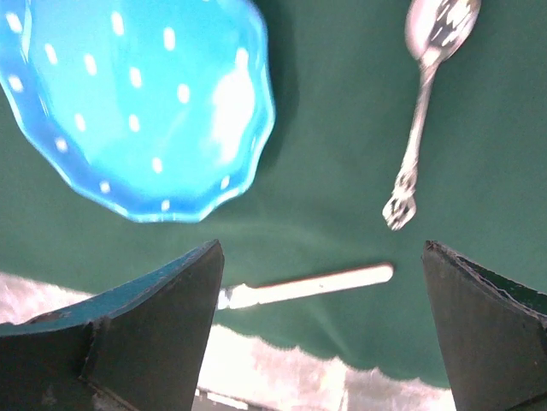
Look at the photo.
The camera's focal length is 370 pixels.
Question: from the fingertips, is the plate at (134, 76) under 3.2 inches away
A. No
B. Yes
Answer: A. No

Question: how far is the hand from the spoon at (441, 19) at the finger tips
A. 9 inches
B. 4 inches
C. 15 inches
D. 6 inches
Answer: D. 6 inches

